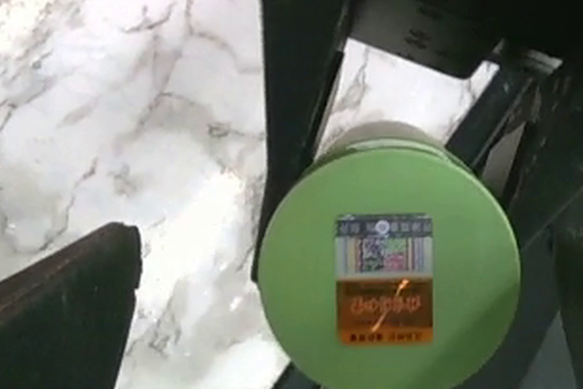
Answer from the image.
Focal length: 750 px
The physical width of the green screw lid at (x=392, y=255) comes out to 4.8 cm.
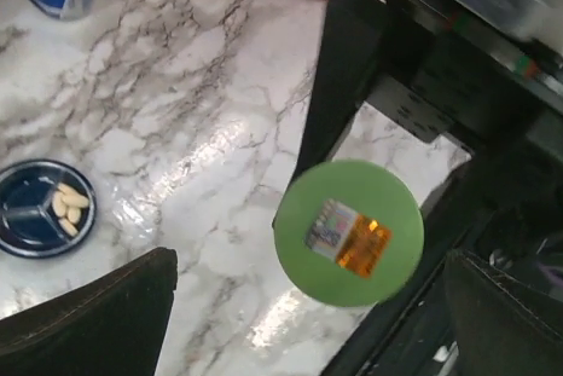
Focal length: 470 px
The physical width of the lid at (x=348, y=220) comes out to 4.9 cm.
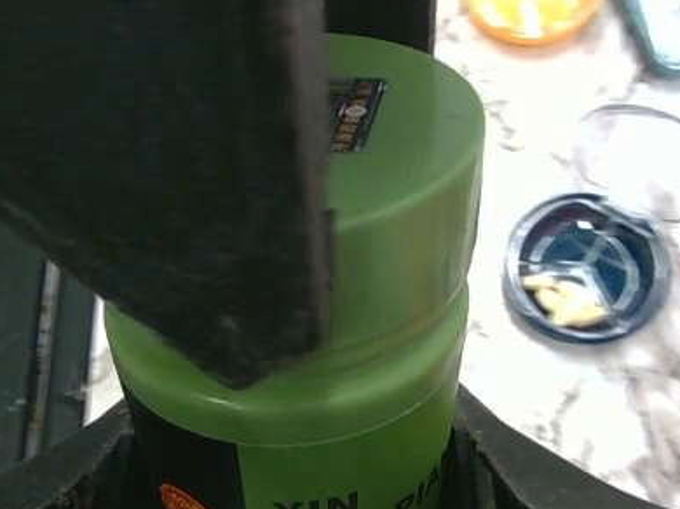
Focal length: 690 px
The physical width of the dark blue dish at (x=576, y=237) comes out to 7.5 cm.
